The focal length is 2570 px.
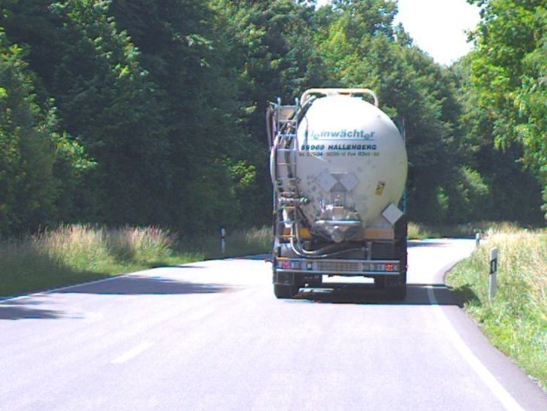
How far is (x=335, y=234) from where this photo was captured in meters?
46.2

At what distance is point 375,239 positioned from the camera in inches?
1913

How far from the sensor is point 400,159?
45.9 meters

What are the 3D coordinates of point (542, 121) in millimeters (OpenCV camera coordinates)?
(6798, -2109, 64986)

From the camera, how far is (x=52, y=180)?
249ft

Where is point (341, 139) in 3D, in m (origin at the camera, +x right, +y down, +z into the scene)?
(1.21, -1.16, 45.82)

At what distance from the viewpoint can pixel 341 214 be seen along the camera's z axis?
4583 centimetres

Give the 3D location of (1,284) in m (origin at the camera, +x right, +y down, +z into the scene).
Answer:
(-4.83, 1.39, 45.86)

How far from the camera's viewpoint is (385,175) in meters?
45.8

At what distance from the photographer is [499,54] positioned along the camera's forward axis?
66.6m

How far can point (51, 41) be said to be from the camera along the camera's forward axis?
7985cm

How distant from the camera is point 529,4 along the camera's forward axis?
6403 centimetres
